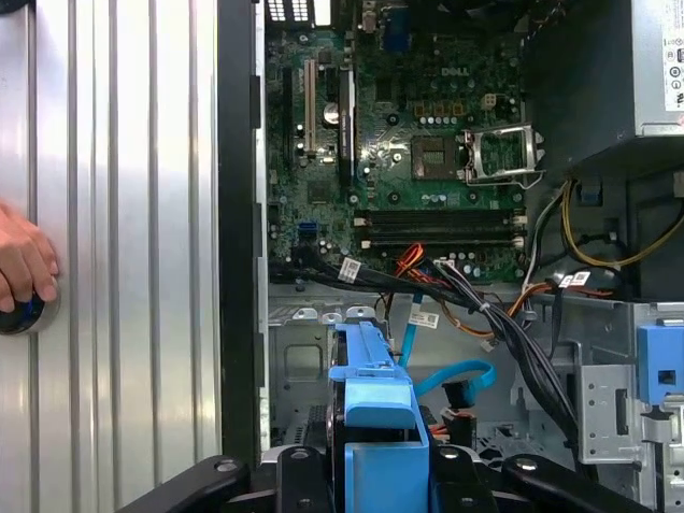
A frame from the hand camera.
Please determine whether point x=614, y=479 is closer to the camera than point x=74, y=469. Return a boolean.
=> True
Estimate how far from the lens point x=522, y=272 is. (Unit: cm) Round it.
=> The camera sees point x=522, y=272 at a depth of 41 centimetres.
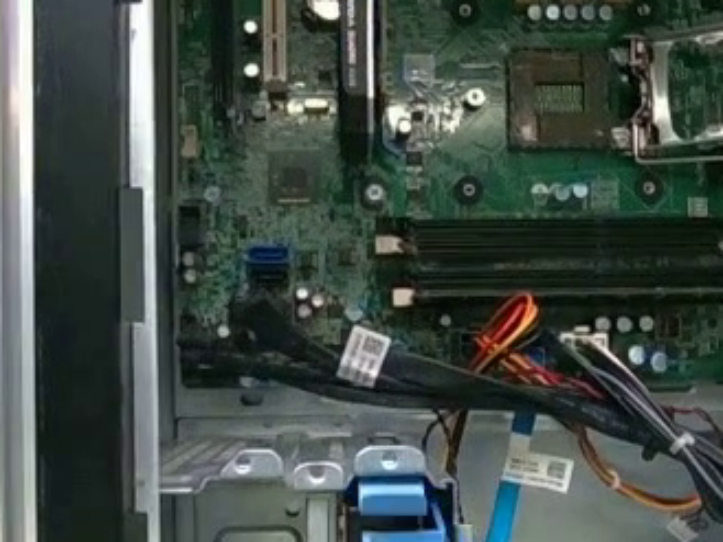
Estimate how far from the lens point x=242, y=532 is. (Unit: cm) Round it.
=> The camera sees point x=242, y=532 at a depth of 36 centimetres.
